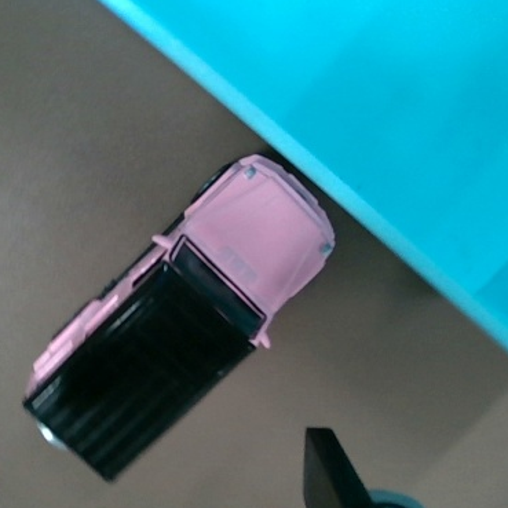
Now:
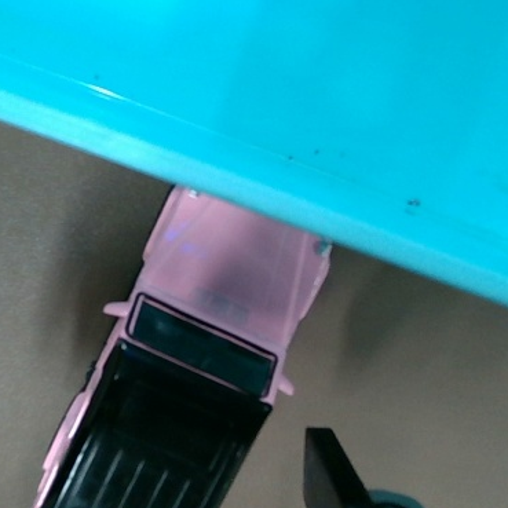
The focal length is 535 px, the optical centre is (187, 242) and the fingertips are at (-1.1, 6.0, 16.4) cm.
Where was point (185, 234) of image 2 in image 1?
[230, 203]
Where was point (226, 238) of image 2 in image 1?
[261, 217]
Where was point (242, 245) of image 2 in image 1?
[271, 227]
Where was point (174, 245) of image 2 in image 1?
[219, 208]
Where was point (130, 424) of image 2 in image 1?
[148, 325]
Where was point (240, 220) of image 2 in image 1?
[276, 207]
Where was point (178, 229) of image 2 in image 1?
[226, 197]
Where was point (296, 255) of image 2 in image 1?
[305, 248]
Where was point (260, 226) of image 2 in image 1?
[291, 216]
